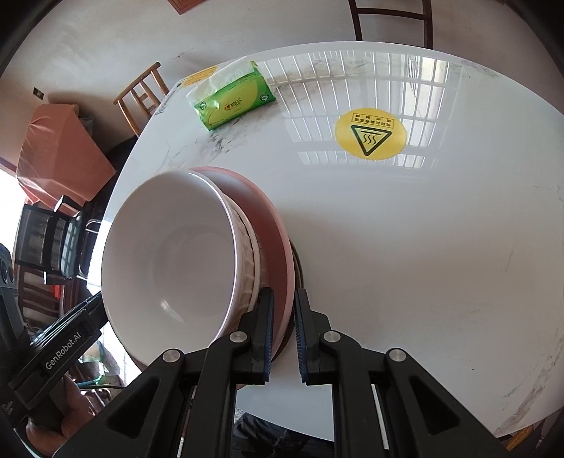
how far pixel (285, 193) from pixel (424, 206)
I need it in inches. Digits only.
6.5
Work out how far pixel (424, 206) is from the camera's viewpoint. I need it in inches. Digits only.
7.8
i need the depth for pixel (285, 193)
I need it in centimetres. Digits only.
25.8
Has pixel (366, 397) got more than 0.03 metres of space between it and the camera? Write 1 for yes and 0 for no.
1
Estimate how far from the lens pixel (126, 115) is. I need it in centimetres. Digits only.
93.9
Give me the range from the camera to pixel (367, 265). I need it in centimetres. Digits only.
20.4
